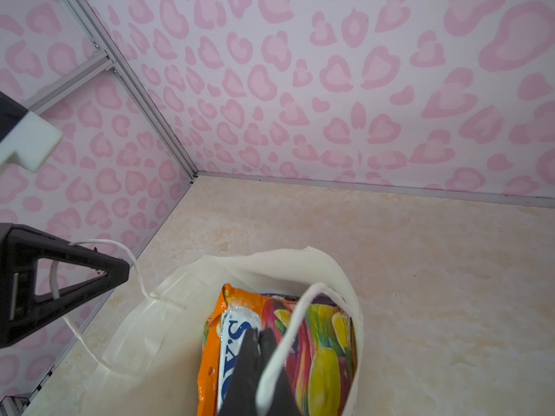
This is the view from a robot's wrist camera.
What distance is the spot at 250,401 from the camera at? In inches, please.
2.4
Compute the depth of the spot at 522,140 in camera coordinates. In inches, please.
16.0
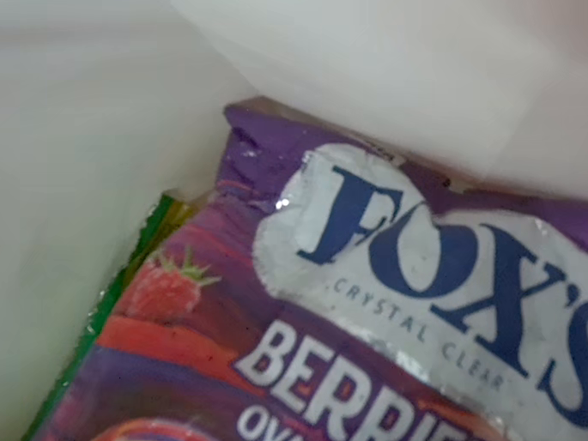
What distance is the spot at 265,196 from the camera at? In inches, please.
5.6
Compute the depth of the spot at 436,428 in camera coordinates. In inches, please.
4.3
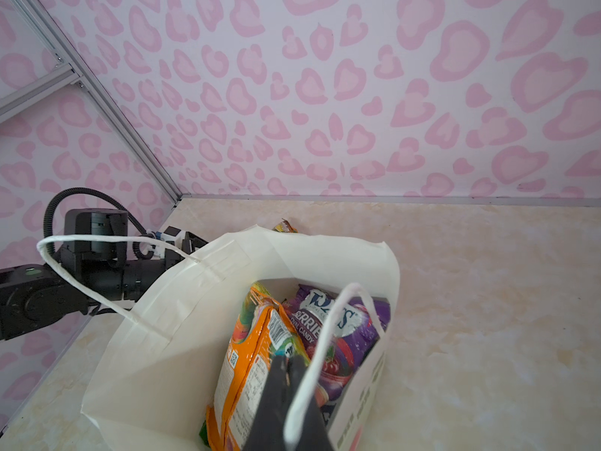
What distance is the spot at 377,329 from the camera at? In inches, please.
7.4
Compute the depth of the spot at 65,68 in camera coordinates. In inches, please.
21.9
